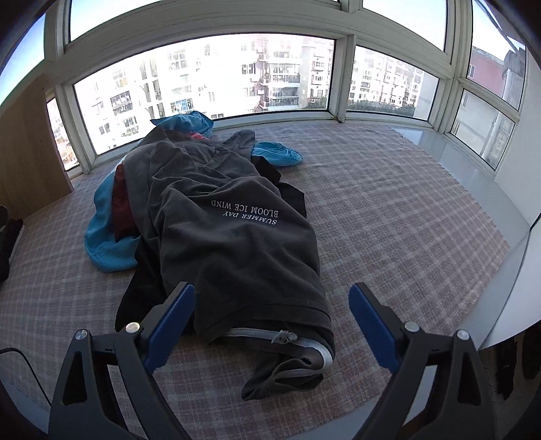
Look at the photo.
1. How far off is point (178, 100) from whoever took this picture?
Around 0.483 m.
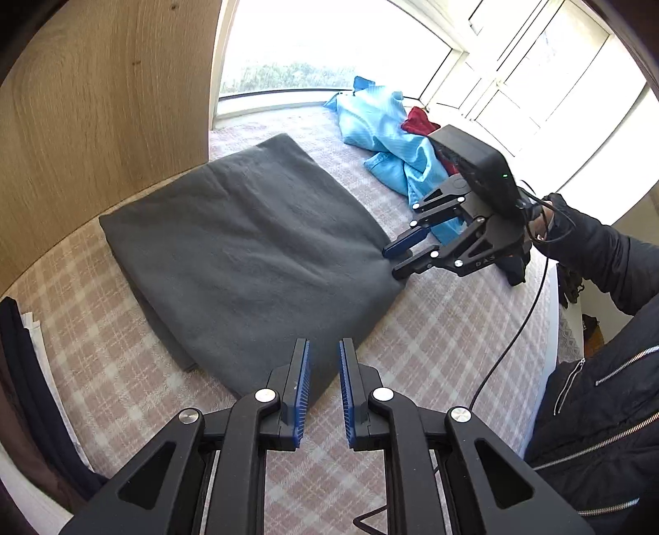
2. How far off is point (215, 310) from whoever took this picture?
Around 0.201 m.
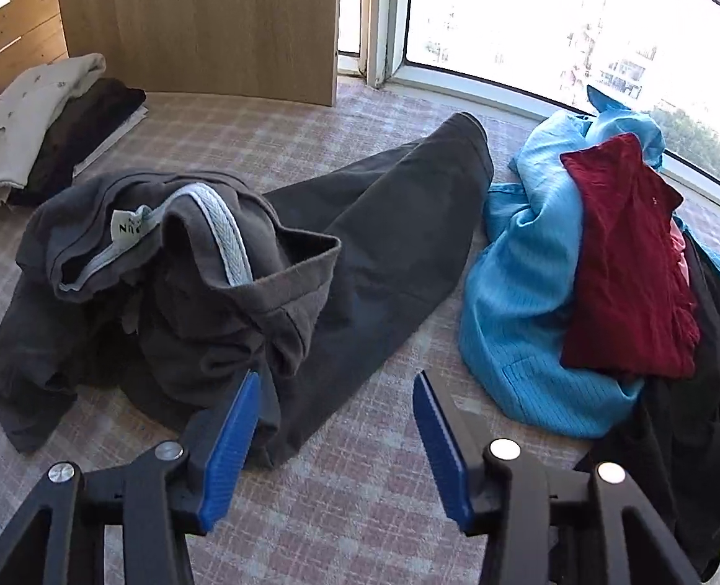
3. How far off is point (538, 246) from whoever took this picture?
Around 0.256 m.
